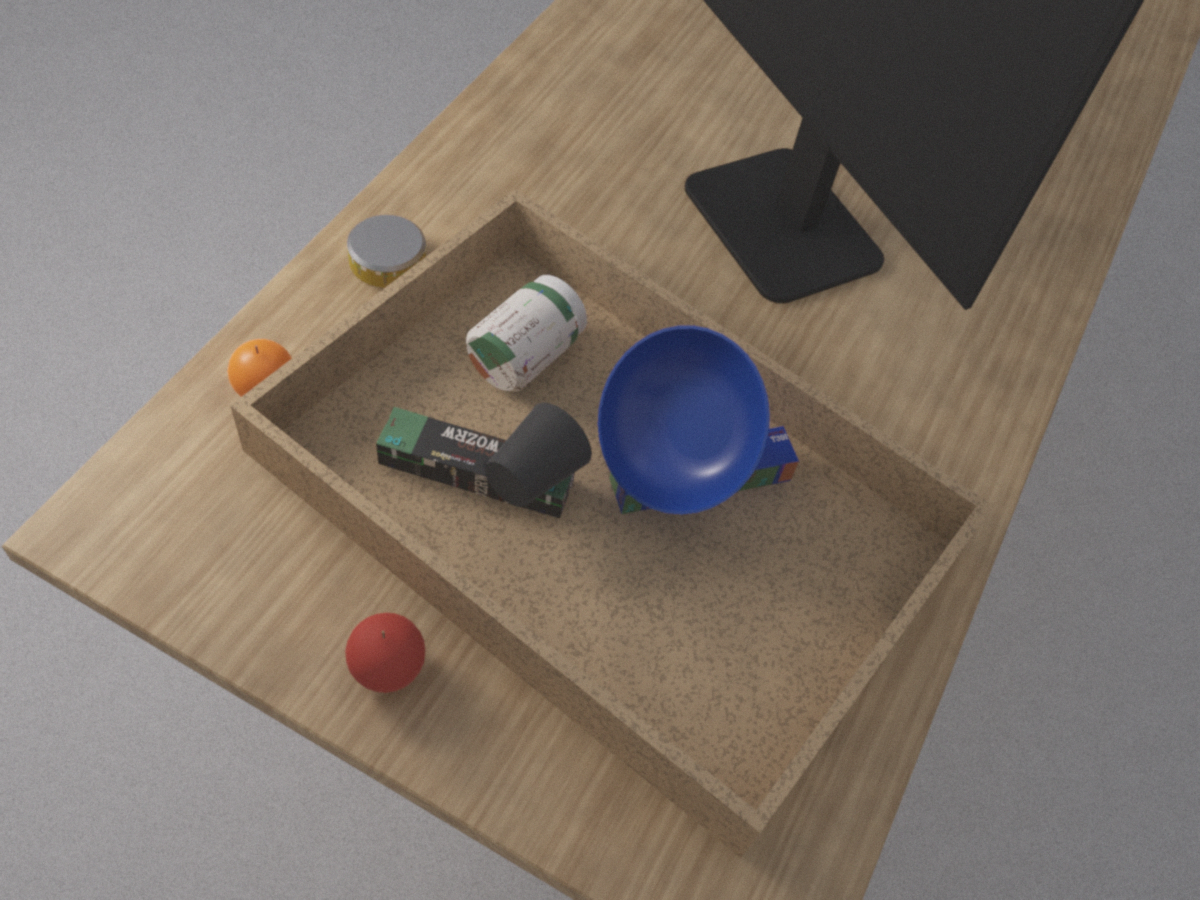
Q: Is the can at (x=384, y=249) nearer than 100 inches to the camera or not?
A) Yes B) No
A: A) Yes
Q: At what distance from the camera does point (x=955, y=525) appear?
A) 134 inches B) 77 inches C) 233 inches D) 44 inches
A: D) 44 inches
Q: depth of the box at (x=452, y=457)
A) 21 inches B) 43 inches C) 10 inches D) 5 inches
A: B) 43 inches
Q: Depth to the monitor at (x=903, y=130), please.
A) 70 inches B) 27 inches C) 17 inches D) 44 inches
A: D) 44 inches
Q: Which one is closer to the lens, the bowl at (x=683, y=419) or point (x=46, y=302), in this image?
A) the bowl at (x=683, y=419) B) point (x=46, y=302)
A: A) the bowl at (x=683, y=419)
Q: the camera and point (x=855, y=499) more than 30 inches apart?
A) Yes B) No
A: A) Yes
